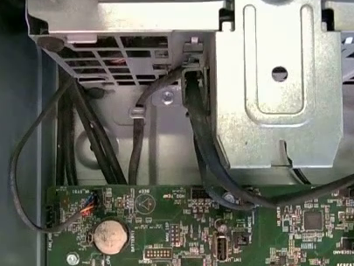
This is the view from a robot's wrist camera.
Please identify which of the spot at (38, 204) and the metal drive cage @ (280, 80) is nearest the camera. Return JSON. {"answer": "metal drive cage @ (280, 80)"}
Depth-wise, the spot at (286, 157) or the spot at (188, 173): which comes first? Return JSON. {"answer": "spot at (286, 157)"}
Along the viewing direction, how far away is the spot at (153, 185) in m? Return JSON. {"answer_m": 0.210}
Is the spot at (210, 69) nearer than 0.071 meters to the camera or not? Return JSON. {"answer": false}
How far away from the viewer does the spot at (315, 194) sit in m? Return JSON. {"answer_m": 0.201}
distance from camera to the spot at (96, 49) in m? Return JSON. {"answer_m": 0.158}
